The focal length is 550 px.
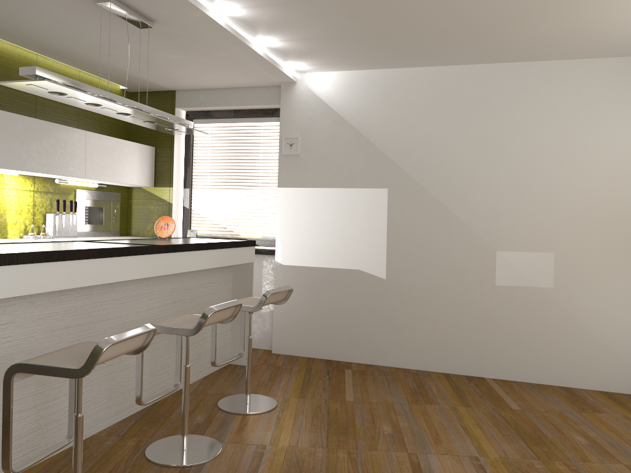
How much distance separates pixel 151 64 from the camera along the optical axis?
16.0 ft

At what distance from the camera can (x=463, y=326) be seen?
192 inches

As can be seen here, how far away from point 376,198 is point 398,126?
2.24ft

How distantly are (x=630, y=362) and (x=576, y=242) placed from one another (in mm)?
1057

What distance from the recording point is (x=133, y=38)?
4.16 meters

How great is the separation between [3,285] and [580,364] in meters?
4.29

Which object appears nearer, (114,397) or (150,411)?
(114,397)

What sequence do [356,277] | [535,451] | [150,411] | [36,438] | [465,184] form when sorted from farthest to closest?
[356,277] > [465,184] > [150,411] > [535,451] > [36,438]

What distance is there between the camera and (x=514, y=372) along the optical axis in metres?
4.74

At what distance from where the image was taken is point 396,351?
16.6 ft

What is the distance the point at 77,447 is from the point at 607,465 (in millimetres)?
2798

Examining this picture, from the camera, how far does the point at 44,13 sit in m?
3.71

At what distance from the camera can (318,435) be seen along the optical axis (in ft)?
11.1

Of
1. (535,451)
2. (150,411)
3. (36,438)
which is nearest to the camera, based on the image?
(36,438)

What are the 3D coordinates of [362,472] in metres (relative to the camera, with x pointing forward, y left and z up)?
(2.89, -0.25, -1.25)

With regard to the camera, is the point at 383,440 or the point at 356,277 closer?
the point at 383,440

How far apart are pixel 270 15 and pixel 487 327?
3136 mm

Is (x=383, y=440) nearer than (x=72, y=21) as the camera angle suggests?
Yes

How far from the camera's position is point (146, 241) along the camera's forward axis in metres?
4.09

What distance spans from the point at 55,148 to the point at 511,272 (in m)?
4.01

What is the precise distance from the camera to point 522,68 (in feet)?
15.4

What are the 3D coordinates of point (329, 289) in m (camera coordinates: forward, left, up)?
(5.24, -0.13, -0.50)

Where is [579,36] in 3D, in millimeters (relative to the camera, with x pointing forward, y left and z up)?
(4014, -1939, 1473)
